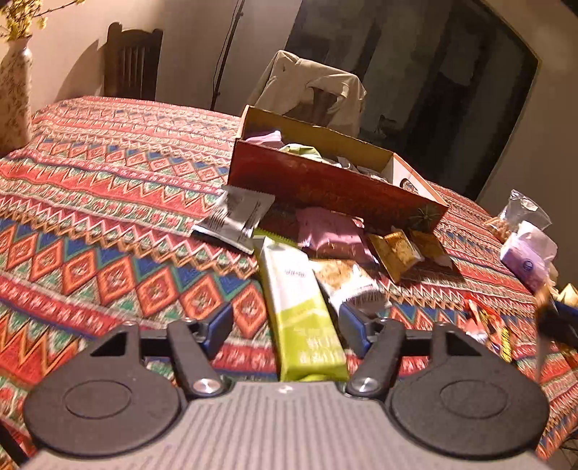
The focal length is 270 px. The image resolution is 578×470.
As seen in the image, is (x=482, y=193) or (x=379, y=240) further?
(x=482, y=193)

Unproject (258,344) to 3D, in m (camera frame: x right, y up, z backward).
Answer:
(-0.020, -0.073, -0.180)

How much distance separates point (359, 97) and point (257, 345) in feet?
4.264

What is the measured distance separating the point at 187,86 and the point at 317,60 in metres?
0.944

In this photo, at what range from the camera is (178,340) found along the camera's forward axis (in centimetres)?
8.0

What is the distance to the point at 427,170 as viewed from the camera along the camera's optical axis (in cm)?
222.8

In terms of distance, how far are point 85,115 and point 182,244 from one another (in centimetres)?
46.2

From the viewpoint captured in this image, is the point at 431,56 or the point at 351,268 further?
the point at 431,56

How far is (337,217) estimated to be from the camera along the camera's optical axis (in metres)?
0.312

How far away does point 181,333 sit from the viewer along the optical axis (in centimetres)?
8.5

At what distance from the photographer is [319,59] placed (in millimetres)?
1645

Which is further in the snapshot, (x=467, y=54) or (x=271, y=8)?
(x=467, y=54)

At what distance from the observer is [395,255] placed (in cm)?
29.3

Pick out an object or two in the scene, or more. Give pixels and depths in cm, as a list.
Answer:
- patterned red tablecloth [108, 217]: 22.4 cm
- red cardboard box [325, 187]: 32.7 cm

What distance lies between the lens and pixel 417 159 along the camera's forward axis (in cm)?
217.4

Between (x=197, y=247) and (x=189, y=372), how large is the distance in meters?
0.182

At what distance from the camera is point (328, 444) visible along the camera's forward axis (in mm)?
41

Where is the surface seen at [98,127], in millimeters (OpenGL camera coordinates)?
(-349, 210, -377)
